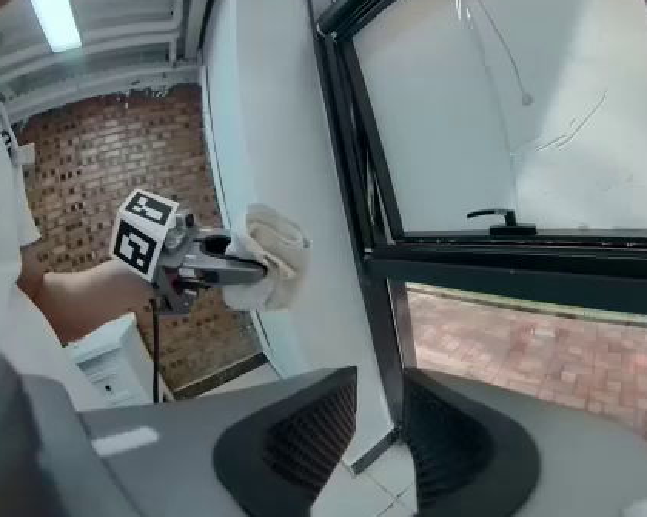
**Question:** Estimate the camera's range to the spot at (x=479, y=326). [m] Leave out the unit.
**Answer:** 1.50

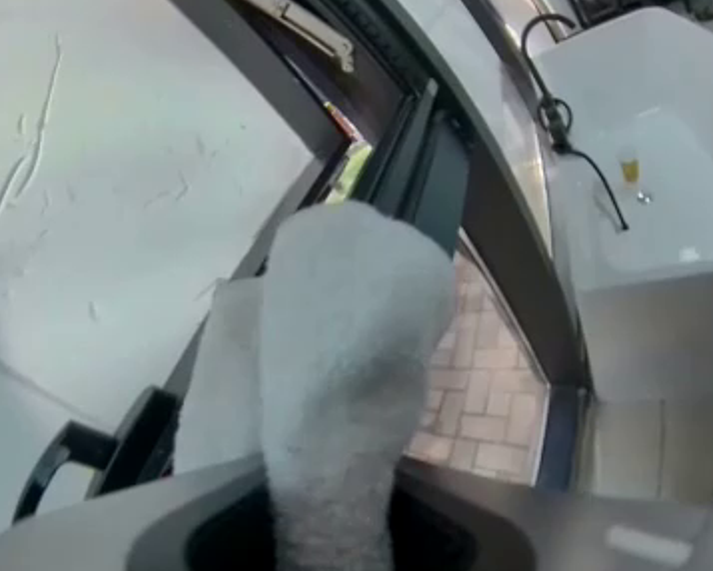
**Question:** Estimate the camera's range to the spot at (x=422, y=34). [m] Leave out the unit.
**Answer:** 0.29

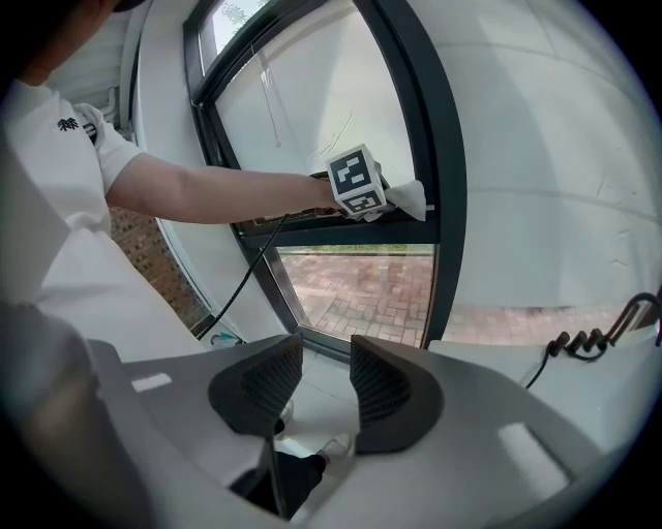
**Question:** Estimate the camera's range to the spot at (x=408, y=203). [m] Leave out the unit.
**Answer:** 0.29

